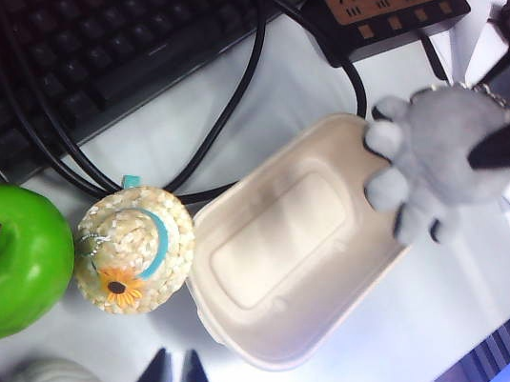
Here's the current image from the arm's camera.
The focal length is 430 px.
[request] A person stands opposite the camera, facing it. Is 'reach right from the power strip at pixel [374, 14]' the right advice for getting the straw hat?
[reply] yes
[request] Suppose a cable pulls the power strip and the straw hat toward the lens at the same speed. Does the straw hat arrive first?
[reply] yes
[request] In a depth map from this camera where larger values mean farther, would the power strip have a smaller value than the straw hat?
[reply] no
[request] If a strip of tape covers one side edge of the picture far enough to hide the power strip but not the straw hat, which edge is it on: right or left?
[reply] right
